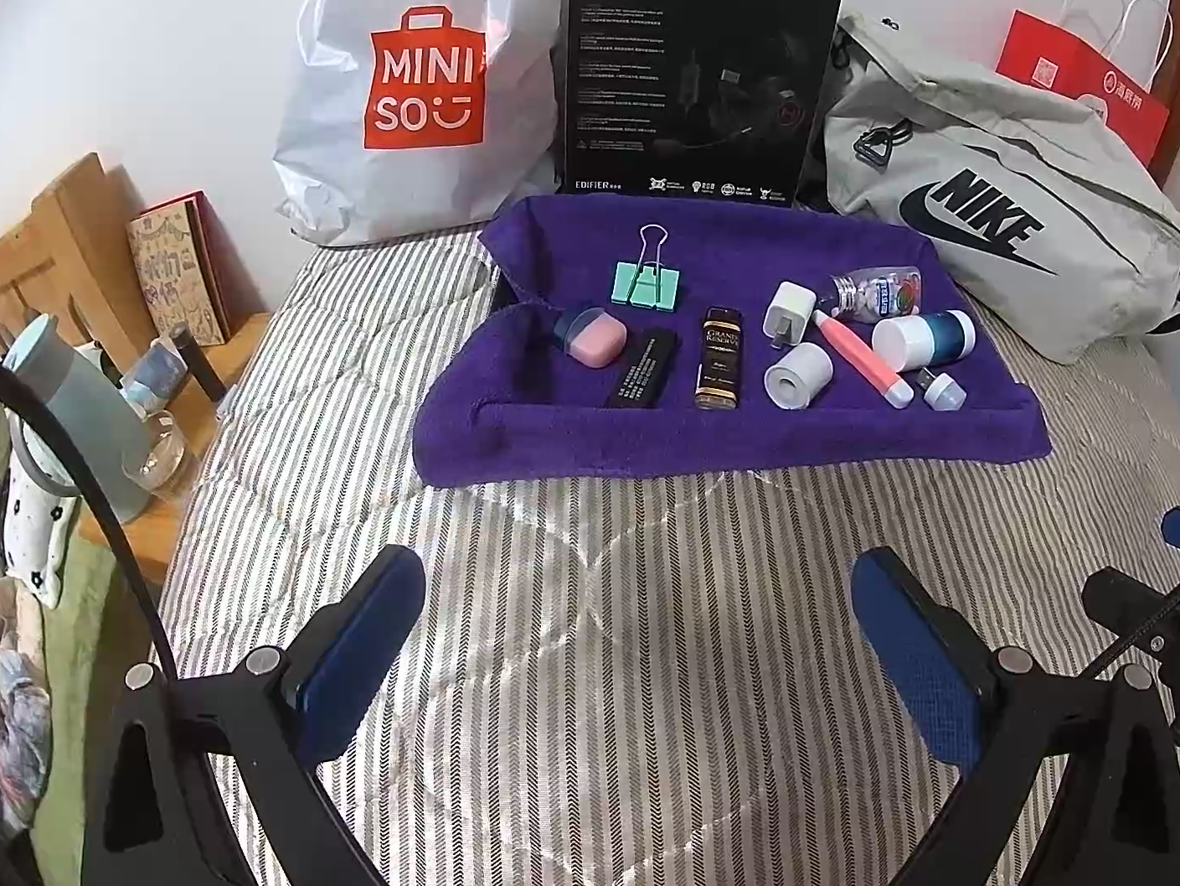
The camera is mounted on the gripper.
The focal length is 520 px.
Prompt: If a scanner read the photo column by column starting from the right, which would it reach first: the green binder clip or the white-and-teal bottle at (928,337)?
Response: the white-and-teal bottle

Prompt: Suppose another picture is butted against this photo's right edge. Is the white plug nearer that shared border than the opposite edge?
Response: yes

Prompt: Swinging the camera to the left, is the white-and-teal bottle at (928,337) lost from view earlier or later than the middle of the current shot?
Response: earlier

